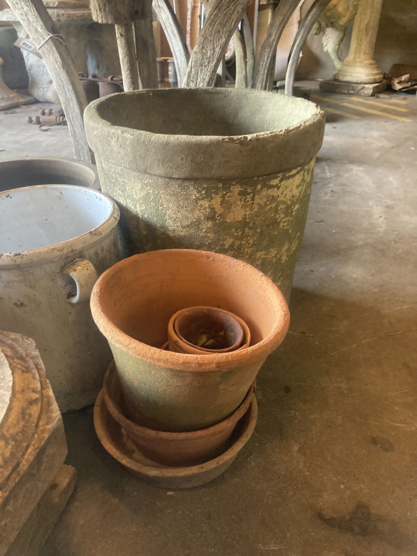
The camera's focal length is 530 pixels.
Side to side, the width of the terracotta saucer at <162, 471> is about 8.0 inches.
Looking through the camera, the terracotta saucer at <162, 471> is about 30.8 inches away.
